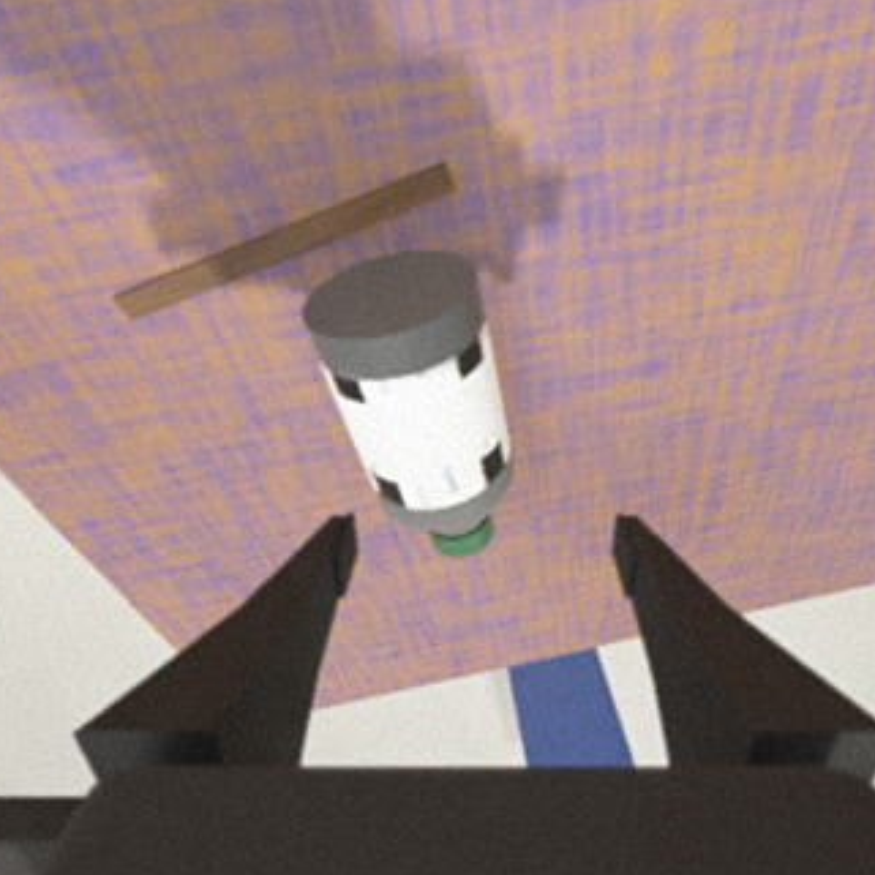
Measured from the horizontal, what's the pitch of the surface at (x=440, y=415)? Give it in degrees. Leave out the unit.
14
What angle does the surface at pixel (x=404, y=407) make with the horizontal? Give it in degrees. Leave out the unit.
6
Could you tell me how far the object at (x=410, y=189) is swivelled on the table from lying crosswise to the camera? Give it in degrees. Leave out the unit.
22
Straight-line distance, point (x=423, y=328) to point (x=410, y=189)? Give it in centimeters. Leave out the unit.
6
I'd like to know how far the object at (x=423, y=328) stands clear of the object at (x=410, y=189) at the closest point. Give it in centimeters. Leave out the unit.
1
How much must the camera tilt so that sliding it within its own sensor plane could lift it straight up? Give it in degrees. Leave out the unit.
50
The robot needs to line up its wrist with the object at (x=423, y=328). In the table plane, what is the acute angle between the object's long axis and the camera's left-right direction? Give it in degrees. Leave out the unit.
77
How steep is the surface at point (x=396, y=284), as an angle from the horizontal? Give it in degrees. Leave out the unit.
90
